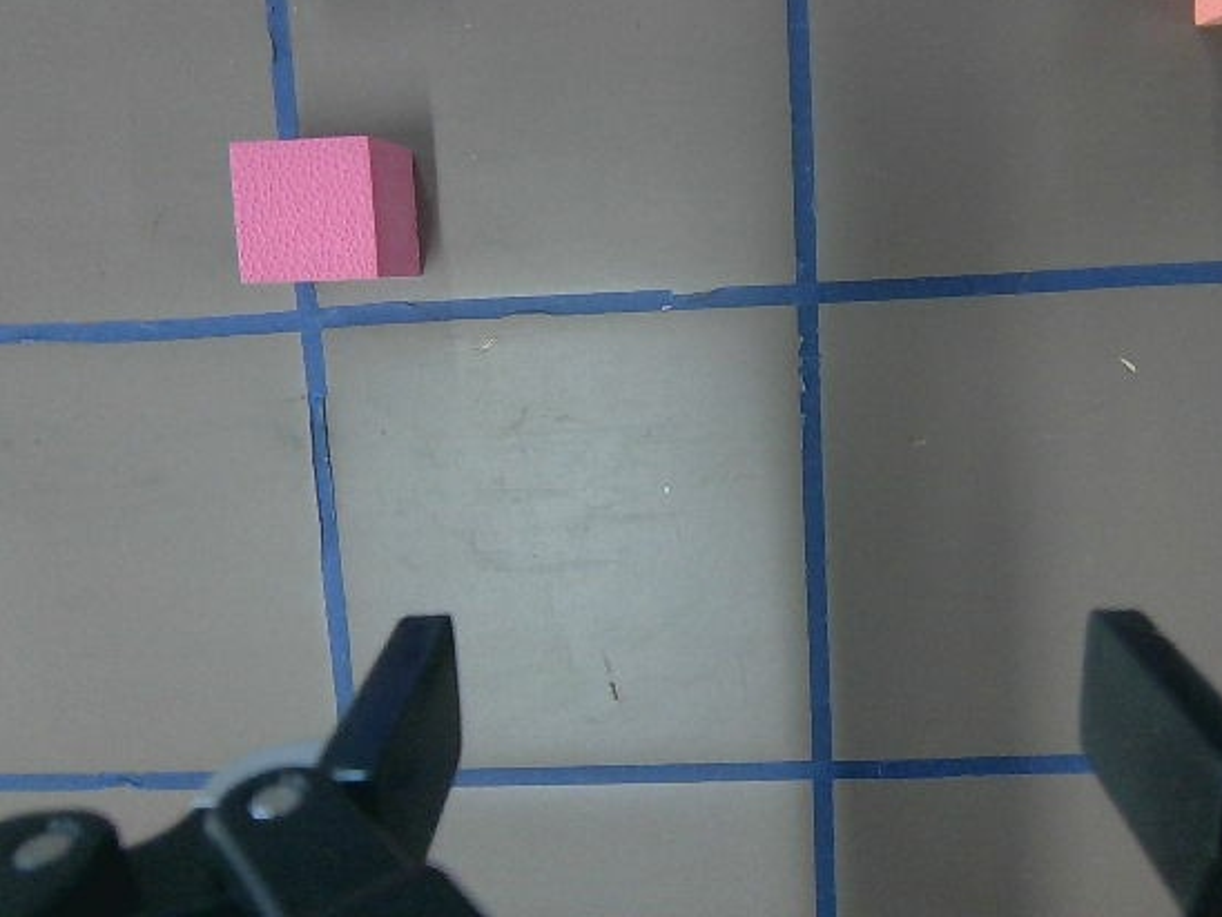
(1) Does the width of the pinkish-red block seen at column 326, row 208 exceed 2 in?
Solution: Yes
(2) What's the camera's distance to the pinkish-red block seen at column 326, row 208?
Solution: Approximately 44 cm
